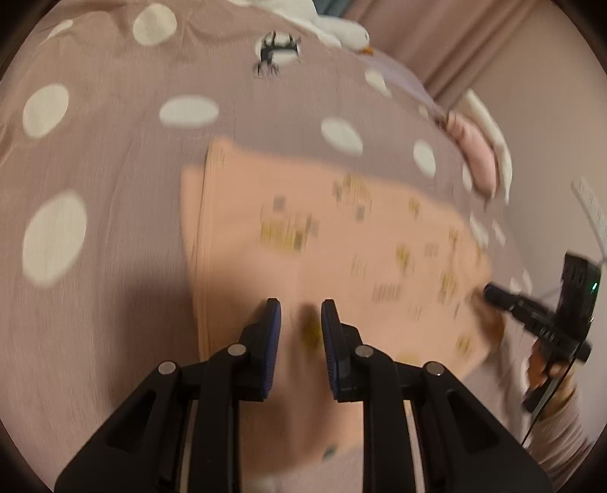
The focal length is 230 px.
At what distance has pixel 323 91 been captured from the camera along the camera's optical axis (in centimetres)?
28.9

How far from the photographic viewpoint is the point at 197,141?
18.2cm

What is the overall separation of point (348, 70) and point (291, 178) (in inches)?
11.02

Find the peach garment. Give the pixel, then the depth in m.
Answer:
[323,246], 0.168 m

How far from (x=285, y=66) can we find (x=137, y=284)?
12.93 inches

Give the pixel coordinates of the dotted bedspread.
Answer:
[114,151]

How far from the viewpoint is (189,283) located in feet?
0.409

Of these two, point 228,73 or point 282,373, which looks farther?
point 228,73

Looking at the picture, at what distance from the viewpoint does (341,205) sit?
20.3 cm

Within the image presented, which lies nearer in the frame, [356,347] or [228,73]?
[356,347]

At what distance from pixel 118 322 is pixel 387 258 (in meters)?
0.204

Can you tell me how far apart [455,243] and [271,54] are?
14.57 inches

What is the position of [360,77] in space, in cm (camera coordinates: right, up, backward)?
(9.7, 29.5, -31.8)

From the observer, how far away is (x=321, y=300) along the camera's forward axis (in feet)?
0.482

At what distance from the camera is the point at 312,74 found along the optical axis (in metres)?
0.278

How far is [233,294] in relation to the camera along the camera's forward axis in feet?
0.413

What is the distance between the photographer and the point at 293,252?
154 mm

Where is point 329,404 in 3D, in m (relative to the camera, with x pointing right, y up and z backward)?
(0.015, -0.096, -0.119)

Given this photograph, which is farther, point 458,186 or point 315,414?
point 458,186
